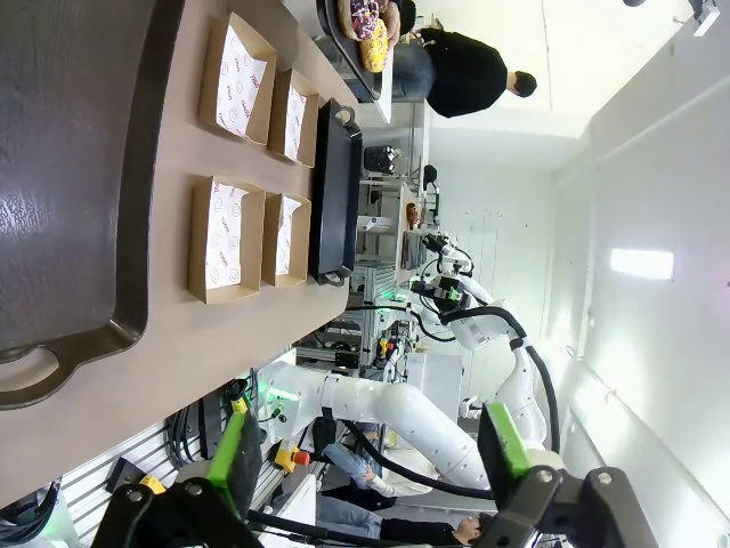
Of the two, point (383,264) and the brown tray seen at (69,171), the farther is point (383,264).
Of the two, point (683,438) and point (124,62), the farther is point (683,438).
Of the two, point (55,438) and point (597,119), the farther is point (597,119).
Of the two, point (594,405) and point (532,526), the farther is point (594,405).
